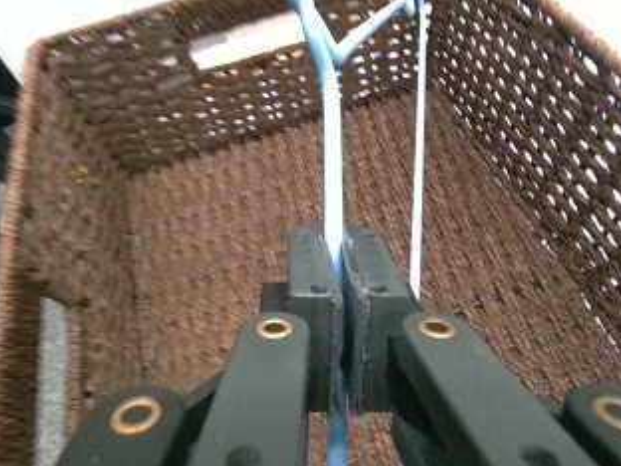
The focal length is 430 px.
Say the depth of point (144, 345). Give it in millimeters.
Maybe 260mm.
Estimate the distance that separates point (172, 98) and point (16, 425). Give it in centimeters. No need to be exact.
Around 22cm, point to point.
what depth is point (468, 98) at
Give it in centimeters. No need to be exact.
Its depth is about 30cm.
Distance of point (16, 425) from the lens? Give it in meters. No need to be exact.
It's about 0.15m away.
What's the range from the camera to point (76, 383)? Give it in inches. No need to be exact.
The camera is 7in from point (76, 383).
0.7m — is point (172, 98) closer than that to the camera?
Yes
